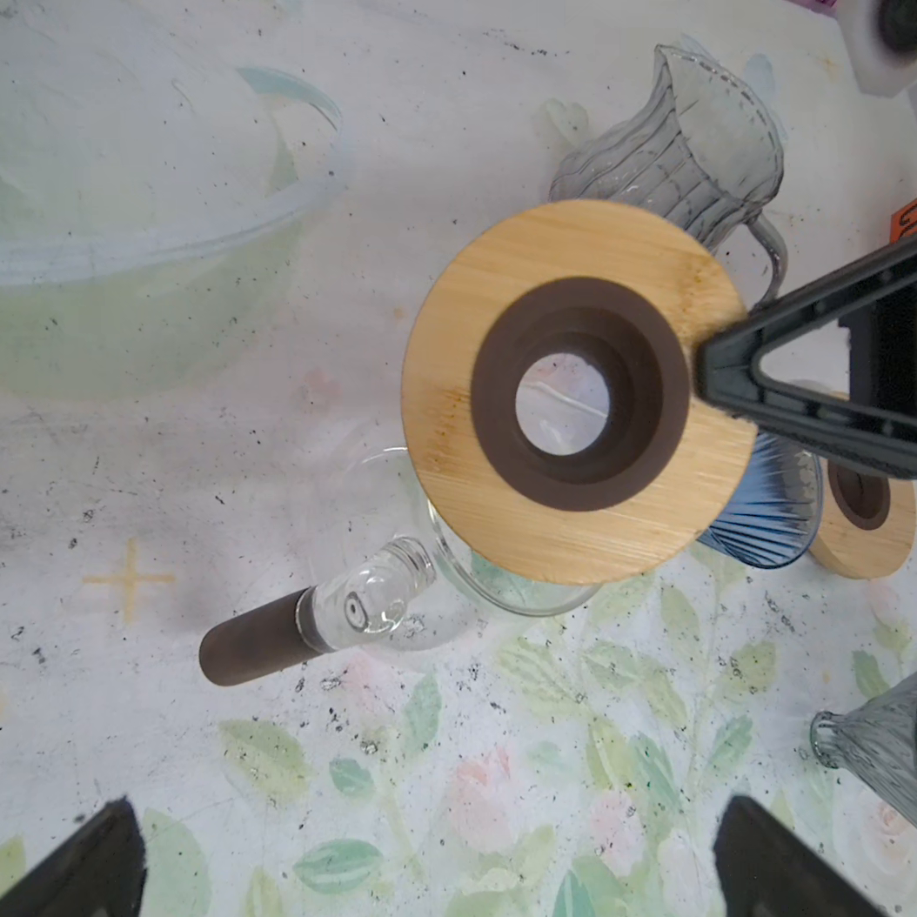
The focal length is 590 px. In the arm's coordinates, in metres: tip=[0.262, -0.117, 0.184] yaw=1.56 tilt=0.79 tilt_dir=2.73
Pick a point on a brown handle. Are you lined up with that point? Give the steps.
Brown handle: pixel (254, 643)
Spot straight below the gripper: (280, 731)
Gap right in the image ≈ -0.018 m
Gap up in the image ≈ 0.033 m
Image right, in the arm's axes = (cos(yaw), sin(yaw)) = (cos(1.56), sin(1.56)) = (0.011, 1.000)
Image up, in the arm's axes = (-sin(yaw), cos(yaw)) = (-1.000, 0.011)
Move = gap right × image right + gap up × image up = -0.018 × (0.011, 1.000) + 0.033 × (-1.000, 0.011) = (-0.033, -0.018) m
Target = tip + move = (0.262, -0.117) + (-0.033, -0.018) = (0.229, -0.135) m
Distance to move = √((-0.033)² + (-0.018)²) = 0.038 m
Lined up (within 0.02 m)? 0.038 ≥ 0.02, so no
